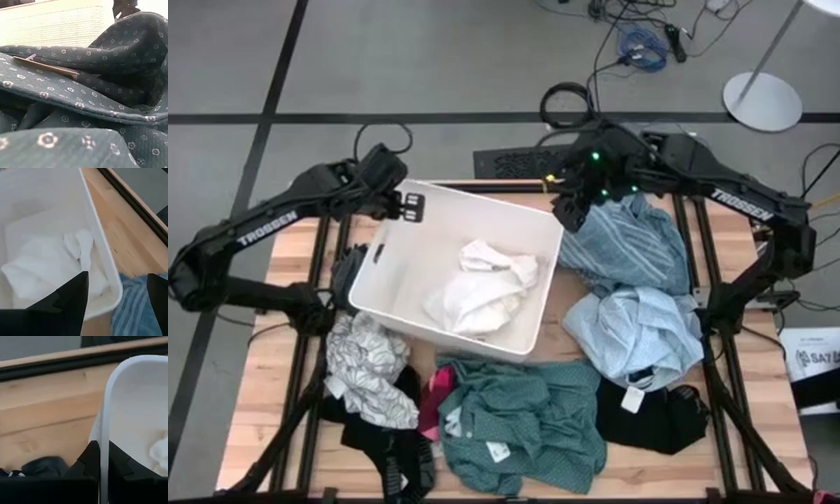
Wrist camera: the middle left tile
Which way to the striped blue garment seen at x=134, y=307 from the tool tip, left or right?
Right
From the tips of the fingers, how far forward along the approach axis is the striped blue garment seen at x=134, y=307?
6.1 in
